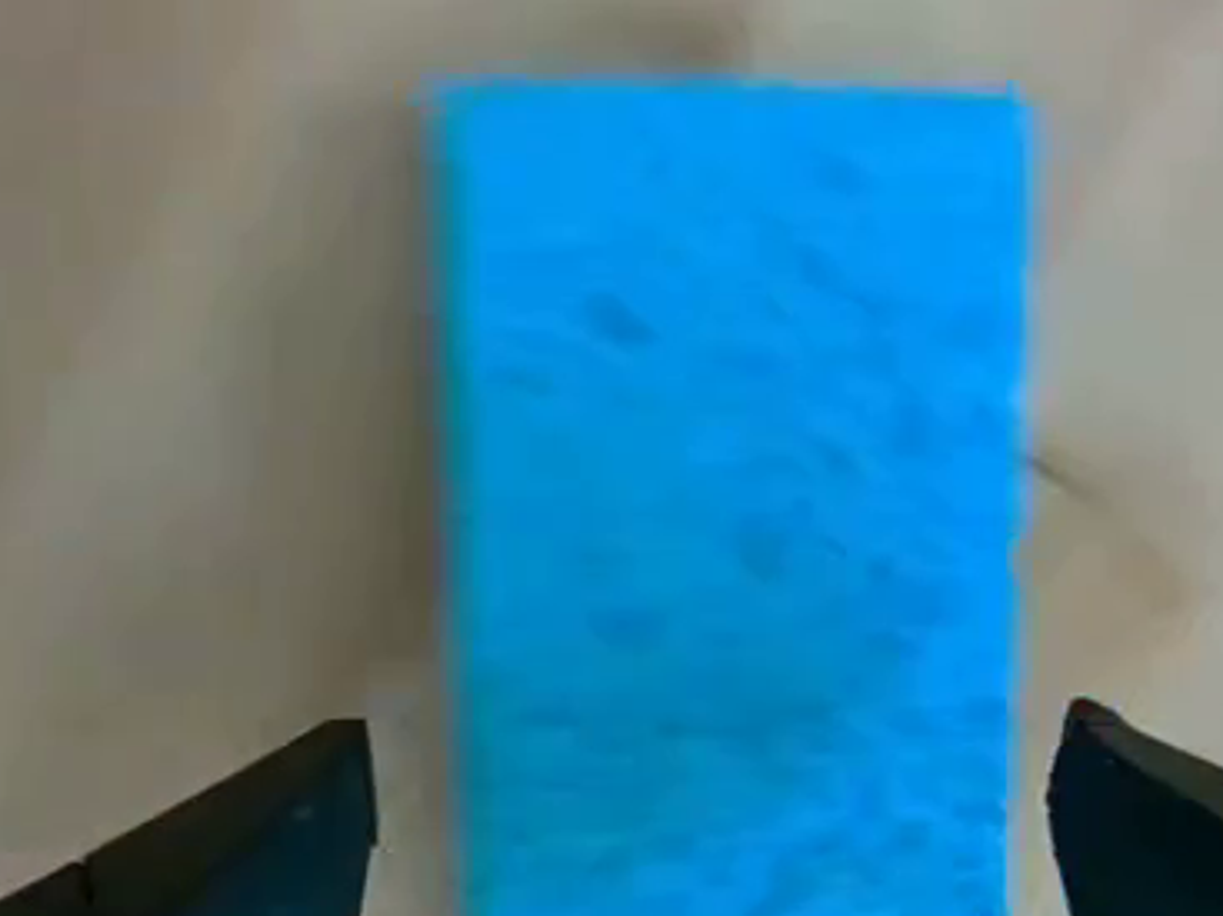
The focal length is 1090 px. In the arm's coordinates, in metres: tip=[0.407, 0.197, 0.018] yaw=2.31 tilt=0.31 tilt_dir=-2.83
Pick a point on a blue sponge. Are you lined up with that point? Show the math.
Blue sponge: at (731, 551)
Spot straight below the gripper: (733, 777)
Offset right in the picture ≈ -0.002 m
Offset up in the picture ≈ 0.023 m
Picture right, in the arm's axes = (cos(yaw), sin(yaw)) = (cos(2.31), sin(2.31)) = (-0.674, 0.739)
Picture up, in the arm's axes = (-sin(yaw), cos(yaw)) = (-0.739, -0.674)
Move = offset right × picture right + offset up × picture up = -0.002 × (-0.674, 0.739) + 0.023 × (-0.739, -0.674) = (-0.016, -0.017) m
Target = tip + move = (0.407, 0.197) + (-0.016, -0.017) = (0.391, 0.180) m
Distance to move = √((-0.016)² + (-0.017)²) = 0.023 m
Lined up (within 0.02 m)? 0.023 ≥ 0.02, so no
